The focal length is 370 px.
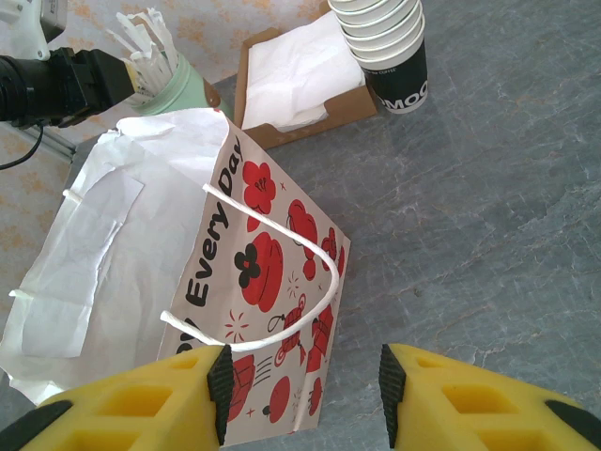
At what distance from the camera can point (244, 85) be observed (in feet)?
1.991

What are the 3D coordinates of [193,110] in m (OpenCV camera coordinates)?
(-0.075, -0.076, 0.249)

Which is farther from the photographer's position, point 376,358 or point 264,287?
point 376,358

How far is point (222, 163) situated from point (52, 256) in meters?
0.157

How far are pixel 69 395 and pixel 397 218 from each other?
0.404m

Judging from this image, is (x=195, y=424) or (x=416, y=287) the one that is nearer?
(x=195, y=424)

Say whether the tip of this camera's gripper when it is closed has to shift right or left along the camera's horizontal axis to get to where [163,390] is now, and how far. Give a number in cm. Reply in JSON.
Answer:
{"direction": "left", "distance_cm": 2.7}

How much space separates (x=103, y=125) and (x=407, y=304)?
819mm

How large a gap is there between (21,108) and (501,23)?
0.571m

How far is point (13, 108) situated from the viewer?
338 mm

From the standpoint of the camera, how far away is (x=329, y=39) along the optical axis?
55.5cm

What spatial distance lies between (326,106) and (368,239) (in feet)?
0.632

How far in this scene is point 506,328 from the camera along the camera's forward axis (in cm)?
34.3

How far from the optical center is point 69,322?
0.274 metres

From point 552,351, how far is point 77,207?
0.416 m

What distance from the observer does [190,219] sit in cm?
37.5

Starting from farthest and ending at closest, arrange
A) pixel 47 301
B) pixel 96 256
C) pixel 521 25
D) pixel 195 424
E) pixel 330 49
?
pixel 330 49
pixel 521 25
pixel 96 256
pixel 47 301
pixel 195 424

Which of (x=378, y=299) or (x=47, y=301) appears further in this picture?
(x=378, y=299)

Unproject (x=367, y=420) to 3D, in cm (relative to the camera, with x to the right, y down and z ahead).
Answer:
(6.3, 19.8, 36.5)

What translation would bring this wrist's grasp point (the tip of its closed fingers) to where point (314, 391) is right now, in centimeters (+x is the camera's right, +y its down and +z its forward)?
(0.9, 13.3, 27.2)

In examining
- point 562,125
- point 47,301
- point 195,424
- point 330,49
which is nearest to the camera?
point 195,424

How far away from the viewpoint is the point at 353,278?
43.2 cm

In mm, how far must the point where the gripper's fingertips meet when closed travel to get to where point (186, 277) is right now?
125

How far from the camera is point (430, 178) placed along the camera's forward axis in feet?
1.442

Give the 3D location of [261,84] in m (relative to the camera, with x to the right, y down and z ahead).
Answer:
(-0.069, -0.224, 0.592)

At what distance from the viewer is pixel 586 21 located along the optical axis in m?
0.433

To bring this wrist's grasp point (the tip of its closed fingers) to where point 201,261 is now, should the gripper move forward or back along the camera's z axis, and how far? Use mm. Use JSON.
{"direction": "forward", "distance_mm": 120}
